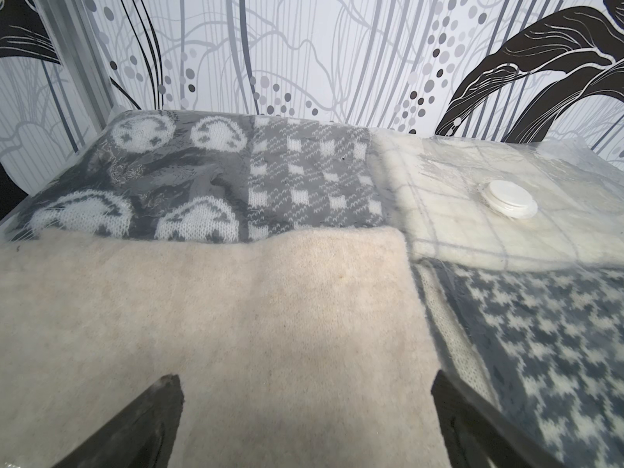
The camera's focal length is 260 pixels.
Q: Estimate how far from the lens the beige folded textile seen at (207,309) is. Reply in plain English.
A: The estimated depth of the beige folded textile seen at (207,309) from the camera is 15.3 centimetres.
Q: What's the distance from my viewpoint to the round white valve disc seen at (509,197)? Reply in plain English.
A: The distance from the camera to the round white valve disc seen at (509,197) comes out to 25.7 centimetres.
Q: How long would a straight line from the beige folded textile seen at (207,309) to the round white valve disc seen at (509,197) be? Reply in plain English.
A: Measured in 3D, the distance from the beige folded textile seen at (207,309) to the round white valve disc seen at (509,197) is 28.0 centimetres.
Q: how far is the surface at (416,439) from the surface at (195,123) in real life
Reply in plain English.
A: Taking depth into account, the surface at (195,123) and the surface at (416,439) are 33.1 centimetres apart.
